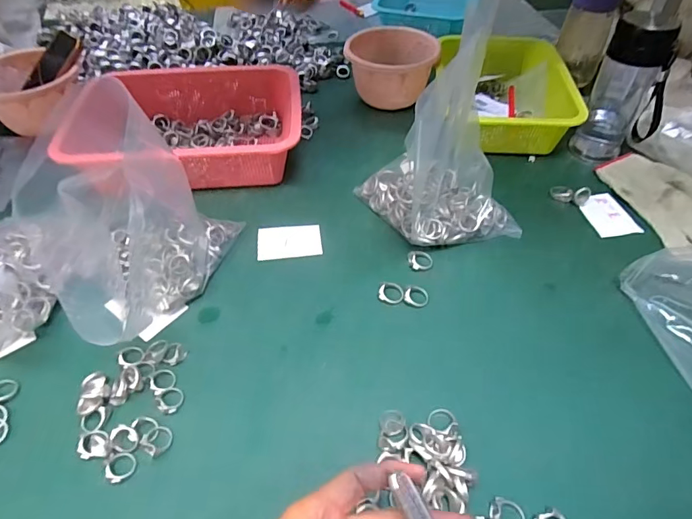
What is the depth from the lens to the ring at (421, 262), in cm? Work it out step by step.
Opposite edges: (407, 261), (433, 261)
Physical size parallel to the image plane ≈ 2.9 cm
Size in the image = 433 − 407 = 26 px
Focal length ≈ 460 px
Depth = focal length × physical size / size in the image = 460 × 2.9 / 26 = 51.3 cm
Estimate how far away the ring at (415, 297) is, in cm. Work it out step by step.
Opposite edges: (403, 297), (428, 297)
Physical size parallel to the image plane ≈ 2.7 cm
Size in the image = 428 − 403 = 25 px
Depth = focal length × physical size / size in the image = 460 × 2.7 / 25 = 49.7 cm
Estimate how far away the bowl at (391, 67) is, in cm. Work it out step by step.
Opposite edges: (343, 52), (440, 52)
Physical size parallel to the image plane ≈ 15.7 cm
Size in the image = 440 − 343 = 97 px
Depth = focal length × physical size / size in the image = 460 × 15.7 / 97 = 74.5 cm
